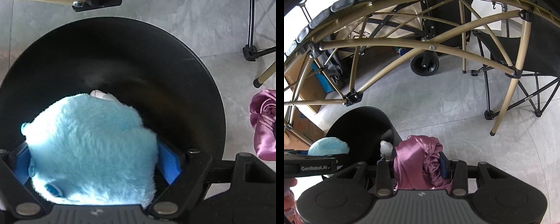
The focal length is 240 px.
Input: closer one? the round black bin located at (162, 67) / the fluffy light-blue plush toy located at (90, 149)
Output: the fluffy light-blue plush toy
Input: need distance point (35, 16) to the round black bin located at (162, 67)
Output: 44 centimetres
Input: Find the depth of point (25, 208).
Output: 6 centimetres
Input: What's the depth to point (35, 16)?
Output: 54 centimetres
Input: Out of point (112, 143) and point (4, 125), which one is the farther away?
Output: point (4, 125)
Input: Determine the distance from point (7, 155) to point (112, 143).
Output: 5 centimetres
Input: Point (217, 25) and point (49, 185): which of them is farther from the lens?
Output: point (217, 25)
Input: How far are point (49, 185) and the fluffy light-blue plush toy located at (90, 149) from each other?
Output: 3 centimetres
